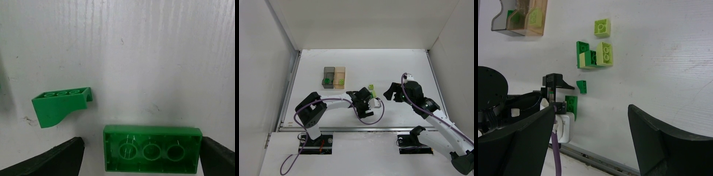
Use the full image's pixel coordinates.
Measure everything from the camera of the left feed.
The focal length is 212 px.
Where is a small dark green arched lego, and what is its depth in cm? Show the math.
Position in the image: (60, 105)
Endpoints: (36, 113), (91, 94)
Span in the image = √((91 − 36)² + (113 − 94)²) = 58 px
Actual span ≈ 3.5 cm
Depth = focal length × actual span / span in the image = 212 × 3.5 / 58 = 12.8 cm
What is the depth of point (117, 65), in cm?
13.0
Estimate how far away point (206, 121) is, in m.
0.145
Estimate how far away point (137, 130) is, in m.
0.140
